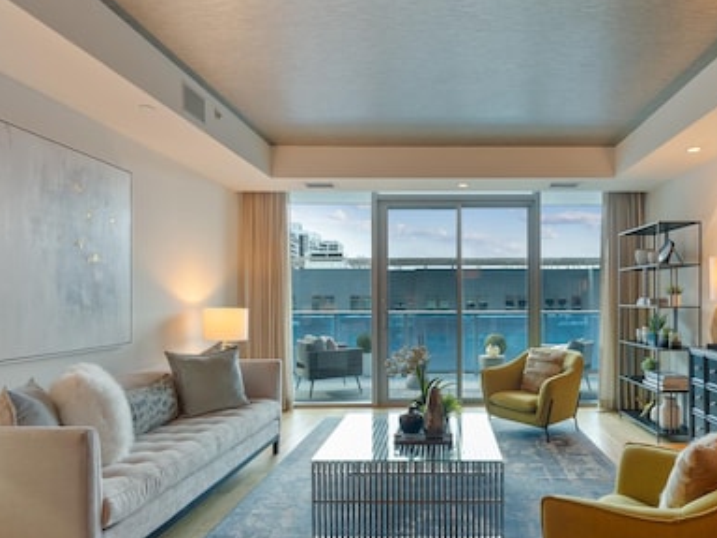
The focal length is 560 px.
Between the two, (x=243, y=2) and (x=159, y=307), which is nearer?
(x=243, y=2)

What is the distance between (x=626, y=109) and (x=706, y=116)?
88 cm

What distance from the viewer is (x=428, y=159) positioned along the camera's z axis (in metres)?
5.52

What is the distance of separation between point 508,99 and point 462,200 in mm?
2418

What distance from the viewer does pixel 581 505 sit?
5.94 ft

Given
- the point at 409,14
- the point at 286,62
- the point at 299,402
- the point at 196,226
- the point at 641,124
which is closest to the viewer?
the point at 409,14

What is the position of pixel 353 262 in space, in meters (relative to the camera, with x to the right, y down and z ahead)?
(-0.01, -0.06, 6.79)

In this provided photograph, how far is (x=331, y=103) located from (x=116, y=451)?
283 centimetres

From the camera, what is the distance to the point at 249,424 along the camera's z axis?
4.08 m

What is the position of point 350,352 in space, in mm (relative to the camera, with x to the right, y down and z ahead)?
(-62, 996, 6623)

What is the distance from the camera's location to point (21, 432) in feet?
8.12

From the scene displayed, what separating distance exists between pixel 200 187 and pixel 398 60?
2.85 metres

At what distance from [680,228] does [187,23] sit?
455cm

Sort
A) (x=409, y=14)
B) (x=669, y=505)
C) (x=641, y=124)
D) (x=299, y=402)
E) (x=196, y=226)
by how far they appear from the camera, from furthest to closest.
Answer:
(x=299, y=402)
(x=196, y=226)
(x=641, y=124)
(x=409, y=14)
(x=669, y=505)

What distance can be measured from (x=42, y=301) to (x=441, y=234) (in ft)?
13.8

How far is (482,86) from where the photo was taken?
13.0 feet

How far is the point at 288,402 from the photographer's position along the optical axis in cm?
655

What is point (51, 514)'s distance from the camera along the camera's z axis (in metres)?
2.42

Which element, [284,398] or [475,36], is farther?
[284,398]

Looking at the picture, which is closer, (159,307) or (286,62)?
(286,62)

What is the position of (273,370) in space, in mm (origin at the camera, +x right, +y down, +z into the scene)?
(-684, 874, 4829)

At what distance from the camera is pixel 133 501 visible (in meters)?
2.68

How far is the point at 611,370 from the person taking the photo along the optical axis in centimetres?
592
